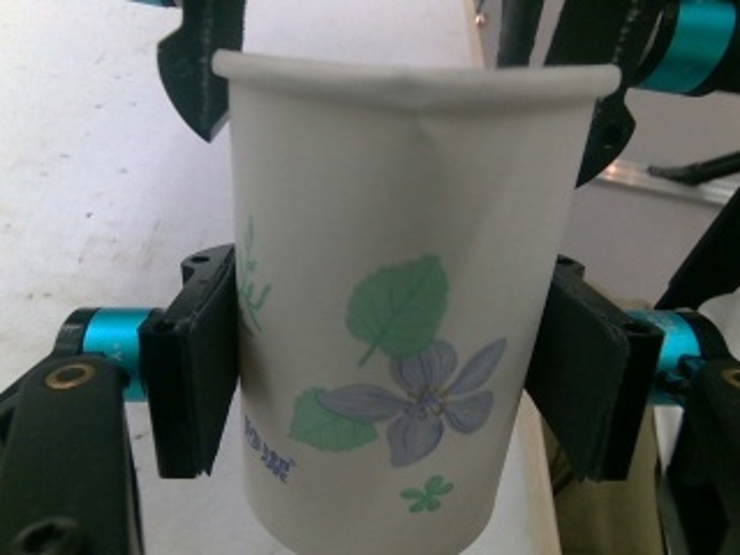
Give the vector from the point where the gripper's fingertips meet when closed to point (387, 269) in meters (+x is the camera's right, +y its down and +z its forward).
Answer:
(0.002, -0.008, -0.049)

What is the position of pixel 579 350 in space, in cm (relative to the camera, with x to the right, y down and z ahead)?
(3.1, 1.1, 7.7)

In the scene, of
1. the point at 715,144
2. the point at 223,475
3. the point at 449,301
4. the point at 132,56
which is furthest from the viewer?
the point at 715,144

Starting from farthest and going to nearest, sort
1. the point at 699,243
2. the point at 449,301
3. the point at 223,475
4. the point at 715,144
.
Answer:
1. the point at 715,144
2. the point at 699,243
3. the point at 223,475
4. the point at 449,301

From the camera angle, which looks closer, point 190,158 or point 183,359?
point 183,359

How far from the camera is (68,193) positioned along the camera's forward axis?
23.5 cm

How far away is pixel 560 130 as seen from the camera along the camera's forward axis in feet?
0.21

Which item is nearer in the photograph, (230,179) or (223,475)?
(223,475)

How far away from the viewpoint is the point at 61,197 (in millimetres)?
232

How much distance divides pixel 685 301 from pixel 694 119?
1053mm

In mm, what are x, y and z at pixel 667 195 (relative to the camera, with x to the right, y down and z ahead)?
(643, -178, 1138)

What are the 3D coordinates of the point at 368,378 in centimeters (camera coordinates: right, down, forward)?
(0.0, 1.4, 7.2)

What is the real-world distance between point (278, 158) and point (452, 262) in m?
0.03

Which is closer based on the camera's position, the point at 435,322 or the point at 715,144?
the point at 435,322

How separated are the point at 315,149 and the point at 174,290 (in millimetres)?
172

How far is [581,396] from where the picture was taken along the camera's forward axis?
0.07 m

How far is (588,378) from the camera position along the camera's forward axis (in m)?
0.07

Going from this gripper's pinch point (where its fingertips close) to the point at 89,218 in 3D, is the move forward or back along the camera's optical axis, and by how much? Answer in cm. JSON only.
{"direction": "forward", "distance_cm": 11.4}

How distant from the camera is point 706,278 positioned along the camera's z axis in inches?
16.71

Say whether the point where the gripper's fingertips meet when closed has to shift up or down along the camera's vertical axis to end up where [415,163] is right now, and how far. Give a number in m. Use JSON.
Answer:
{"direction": "up", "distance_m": 0.021}

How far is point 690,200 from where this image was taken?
1.14 metres

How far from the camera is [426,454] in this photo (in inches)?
3.14

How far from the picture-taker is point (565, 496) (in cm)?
28.7

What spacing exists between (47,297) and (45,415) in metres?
0.18

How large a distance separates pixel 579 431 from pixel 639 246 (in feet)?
3.63

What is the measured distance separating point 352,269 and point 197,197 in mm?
202

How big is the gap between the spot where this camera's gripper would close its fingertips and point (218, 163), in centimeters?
18.2
